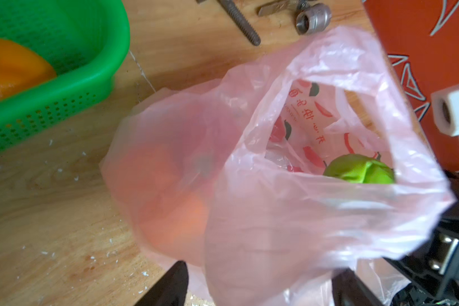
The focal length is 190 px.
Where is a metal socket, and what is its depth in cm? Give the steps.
Pixel: (313, 20)
Edge pixels: (296, 23), (331, 14)
Size in the image = √((331 − 296)² + (23 − 14)²) = 36 px
Actual size ≈ 6.8 cm
Depth = focal length × actual size / size in the image = 190 × 6.8 / 36 = 35.9 cm
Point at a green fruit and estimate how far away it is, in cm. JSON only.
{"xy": [354, 167], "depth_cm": 16.4}
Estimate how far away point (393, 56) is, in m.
0.549
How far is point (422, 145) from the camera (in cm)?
11.3
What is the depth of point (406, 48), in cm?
52.0
